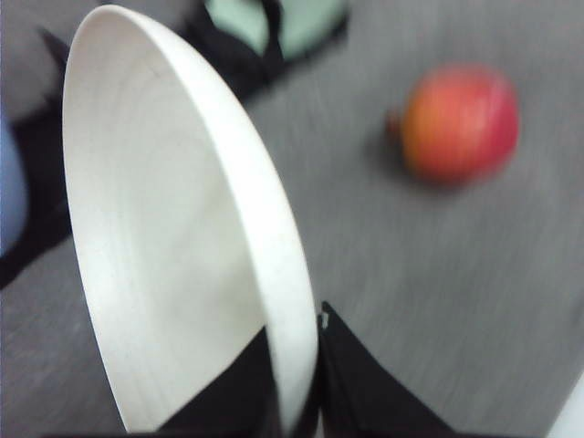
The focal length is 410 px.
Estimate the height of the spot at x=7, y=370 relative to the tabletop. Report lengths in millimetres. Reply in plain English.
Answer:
Its height is 0 millimetres.
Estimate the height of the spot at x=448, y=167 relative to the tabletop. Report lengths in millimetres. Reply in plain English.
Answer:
It's 26 millimetres up.
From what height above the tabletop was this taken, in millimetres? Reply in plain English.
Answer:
It's 265 millimetres up.
